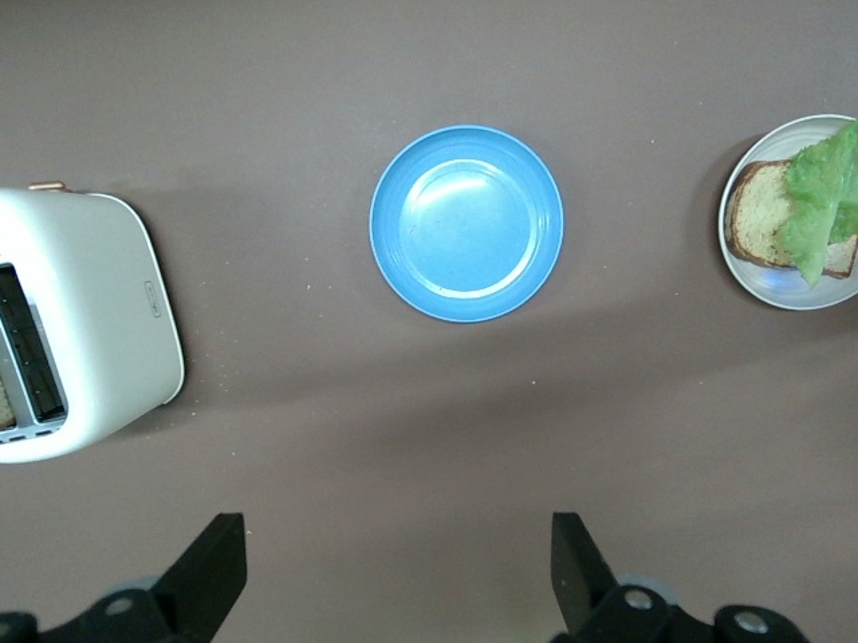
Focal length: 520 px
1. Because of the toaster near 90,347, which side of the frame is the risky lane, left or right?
Left.
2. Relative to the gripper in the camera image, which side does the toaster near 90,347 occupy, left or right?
Left.
